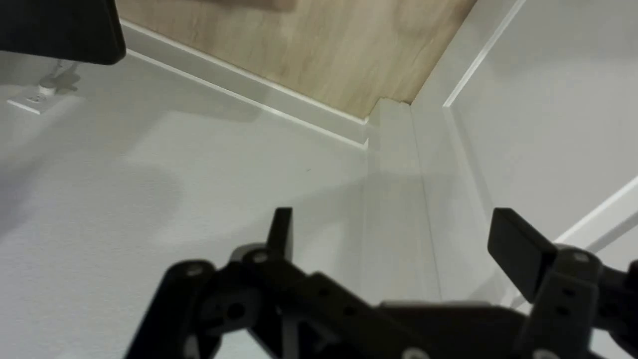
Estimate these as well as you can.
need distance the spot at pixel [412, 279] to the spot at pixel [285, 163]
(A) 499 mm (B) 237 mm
A
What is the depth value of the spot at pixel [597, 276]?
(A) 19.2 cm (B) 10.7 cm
B
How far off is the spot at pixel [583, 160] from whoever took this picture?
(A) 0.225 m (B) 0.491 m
B
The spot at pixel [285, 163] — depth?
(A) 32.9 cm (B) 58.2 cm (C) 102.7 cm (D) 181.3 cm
C
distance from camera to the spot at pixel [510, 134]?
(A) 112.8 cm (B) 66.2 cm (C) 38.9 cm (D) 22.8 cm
B
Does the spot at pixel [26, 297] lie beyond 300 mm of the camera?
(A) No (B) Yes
B
